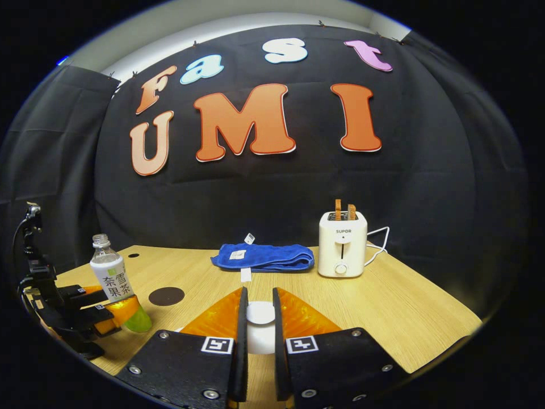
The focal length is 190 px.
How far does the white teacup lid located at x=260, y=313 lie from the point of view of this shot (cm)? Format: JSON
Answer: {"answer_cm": 10.7}
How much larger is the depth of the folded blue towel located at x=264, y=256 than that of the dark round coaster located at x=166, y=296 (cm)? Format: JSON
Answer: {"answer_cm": 18.8}
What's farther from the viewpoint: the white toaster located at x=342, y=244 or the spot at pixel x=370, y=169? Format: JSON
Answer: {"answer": "spot at pixel x=370, y=169"}
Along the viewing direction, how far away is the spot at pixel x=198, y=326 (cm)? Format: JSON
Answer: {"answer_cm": 7.9}
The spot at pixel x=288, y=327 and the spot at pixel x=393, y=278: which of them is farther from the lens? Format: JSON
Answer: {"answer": "spot at pixel x=393, y=278"}
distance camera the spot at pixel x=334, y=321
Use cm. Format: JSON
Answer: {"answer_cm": 23.4}
